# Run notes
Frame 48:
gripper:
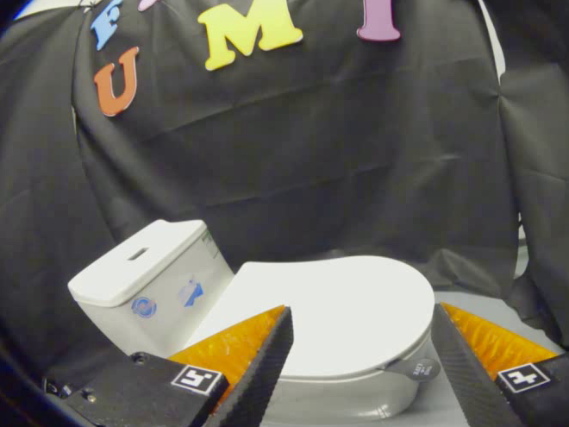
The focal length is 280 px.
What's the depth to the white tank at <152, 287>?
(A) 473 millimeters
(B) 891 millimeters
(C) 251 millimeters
(A) 473 millimeters
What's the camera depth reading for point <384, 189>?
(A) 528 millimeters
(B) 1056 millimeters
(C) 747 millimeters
(B) 1056 millimeters
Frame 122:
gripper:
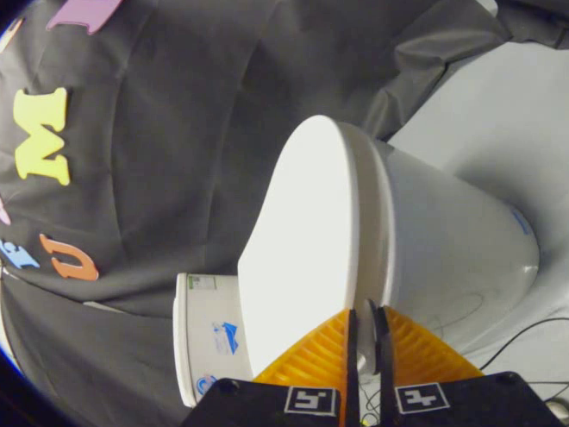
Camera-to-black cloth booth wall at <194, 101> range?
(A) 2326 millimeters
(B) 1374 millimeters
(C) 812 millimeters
(C) 812 millimeters
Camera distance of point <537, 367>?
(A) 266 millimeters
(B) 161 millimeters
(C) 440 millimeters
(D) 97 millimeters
(A) 266 millimeters
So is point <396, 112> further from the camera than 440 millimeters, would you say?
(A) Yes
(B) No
(A) Yes
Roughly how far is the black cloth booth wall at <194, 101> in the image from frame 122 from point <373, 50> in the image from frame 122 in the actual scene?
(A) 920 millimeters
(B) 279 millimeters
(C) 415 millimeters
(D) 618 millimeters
(D) 618 millimeters
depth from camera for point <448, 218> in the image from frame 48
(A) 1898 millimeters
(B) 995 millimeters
(B) 995 millimeters
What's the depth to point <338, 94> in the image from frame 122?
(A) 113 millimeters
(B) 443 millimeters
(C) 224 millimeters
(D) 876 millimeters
(D) 876 millimeters
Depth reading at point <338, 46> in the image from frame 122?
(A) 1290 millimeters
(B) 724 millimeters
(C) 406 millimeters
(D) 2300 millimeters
(B) 724 millimeters
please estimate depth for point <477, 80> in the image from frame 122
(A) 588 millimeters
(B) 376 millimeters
(A) 588 millimeters
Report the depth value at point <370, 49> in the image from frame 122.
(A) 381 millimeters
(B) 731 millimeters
(B) 731 millimeters
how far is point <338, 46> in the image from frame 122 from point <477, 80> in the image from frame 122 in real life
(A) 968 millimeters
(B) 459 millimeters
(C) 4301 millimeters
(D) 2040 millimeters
(B) 459 millimeters
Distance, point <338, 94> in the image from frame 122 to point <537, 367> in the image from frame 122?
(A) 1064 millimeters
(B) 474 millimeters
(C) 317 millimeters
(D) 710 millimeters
(A) 1064 millimeters
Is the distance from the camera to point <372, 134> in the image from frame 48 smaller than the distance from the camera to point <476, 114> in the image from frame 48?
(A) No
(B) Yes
(A) No
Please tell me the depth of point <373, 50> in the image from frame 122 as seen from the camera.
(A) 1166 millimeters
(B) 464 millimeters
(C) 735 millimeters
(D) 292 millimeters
(C) 735 millimeters
